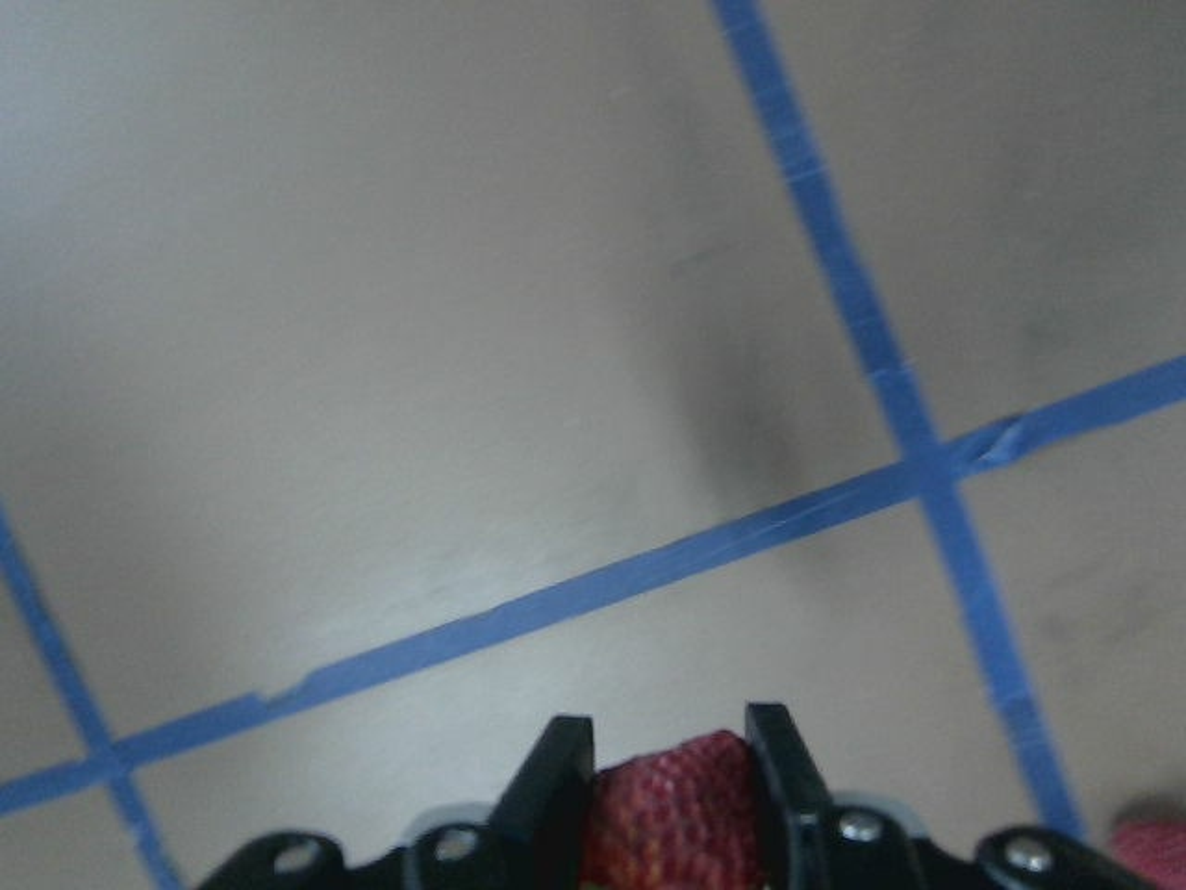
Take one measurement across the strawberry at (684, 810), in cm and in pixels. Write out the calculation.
Actual size ≈ 2.6 cm
Endpoints: (590, 810), (755, 810)
Size in pixels = 755 - 590 = 165 px
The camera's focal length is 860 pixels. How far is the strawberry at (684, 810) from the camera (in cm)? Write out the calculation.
Depth = focal length * actual size / size in pixels = 860 * 2.6 / 165 = 13.6 cm
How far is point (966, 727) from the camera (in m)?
0.216
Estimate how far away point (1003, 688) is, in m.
0.214
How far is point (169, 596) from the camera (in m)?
0.239
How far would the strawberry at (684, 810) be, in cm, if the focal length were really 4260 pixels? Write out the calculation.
Depth = focal length * actual size / size in pixels = 4260 * 2.6 / 165 = 67.1 cm
